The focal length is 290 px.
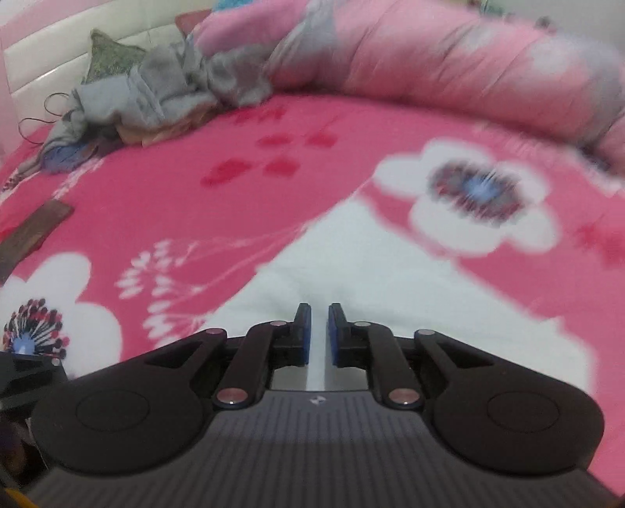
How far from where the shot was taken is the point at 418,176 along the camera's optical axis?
36.5cm

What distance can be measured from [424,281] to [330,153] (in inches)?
10.56

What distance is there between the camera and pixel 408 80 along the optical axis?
47.3cm

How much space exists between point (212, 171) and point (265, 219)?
0.143 meters

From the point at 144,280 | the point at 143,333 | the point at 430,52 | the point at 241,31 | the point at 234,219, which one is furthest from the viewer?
the point at 241,31

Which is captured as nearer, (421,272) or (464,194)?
(421,272)

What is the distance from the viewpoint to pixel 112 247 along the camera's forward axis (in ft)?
0.894

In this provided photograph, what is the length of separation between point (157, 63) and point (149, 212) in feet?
1.049

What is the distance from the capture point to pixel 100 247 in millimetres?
272

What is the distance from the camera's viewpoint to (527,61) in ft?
1.200

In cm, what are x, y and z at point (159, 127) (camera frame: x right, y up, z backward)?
(-28.1, 20.4, -43.4)

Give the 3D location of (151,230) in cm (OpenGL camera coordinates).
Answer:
(-19.0, 1.4, -29.4)

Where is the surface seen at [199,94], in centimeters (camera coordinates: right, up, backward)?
(-22.2, 27.7, -46.3)

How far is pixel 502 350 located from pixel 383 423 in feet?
0.513

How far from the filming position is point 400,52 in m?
0.443

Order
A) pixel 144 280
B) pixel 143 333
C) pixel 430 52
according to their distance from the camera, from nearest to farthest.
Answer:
pixel 143 333
pixel 144 280
pixel 430 52

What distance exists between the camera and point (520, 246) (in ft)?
0.892

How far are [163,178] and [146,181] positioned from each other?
2.9 centimetres

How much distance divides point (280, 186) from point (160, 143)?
0.297m

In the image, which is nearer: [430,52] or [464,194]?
[464,194]

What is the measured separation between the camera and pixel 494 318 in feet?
0.574

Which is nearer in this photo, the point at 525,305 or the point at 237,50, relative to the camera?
the point at 525,305

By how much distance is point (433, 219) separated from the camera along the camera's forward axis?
11.96 inches
